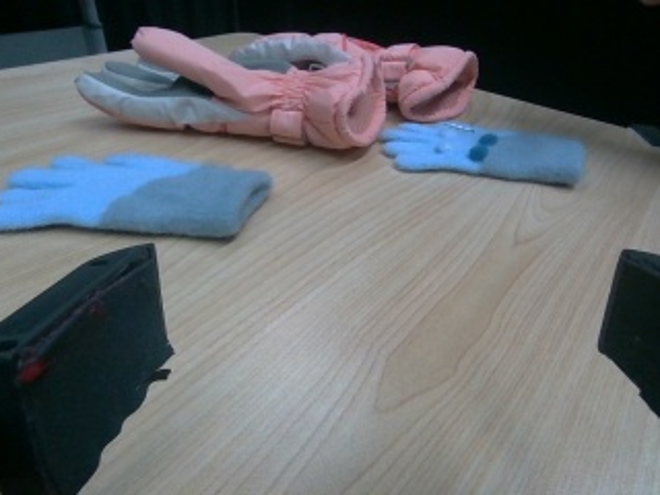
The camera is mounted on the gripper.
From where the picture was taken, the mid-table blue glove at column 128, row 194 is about 22.9cm away.
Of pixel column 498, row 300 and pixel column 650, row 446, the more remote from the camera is pixel column 498, row 300.
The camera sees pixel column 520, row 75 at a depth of 49.0cm.
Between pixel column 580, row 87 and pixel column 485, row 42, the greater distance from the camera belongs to pixel column 485, row 42.
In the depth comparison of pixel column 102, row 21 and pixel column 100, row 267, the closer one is pixel column 100, row 267.
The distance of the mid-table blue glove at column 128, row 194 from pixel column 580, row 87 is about 43.6cm.
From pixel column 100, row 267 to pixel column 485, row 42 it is 54.2cm.
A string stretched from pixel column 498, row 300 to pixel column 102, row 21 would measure 148.1cm.
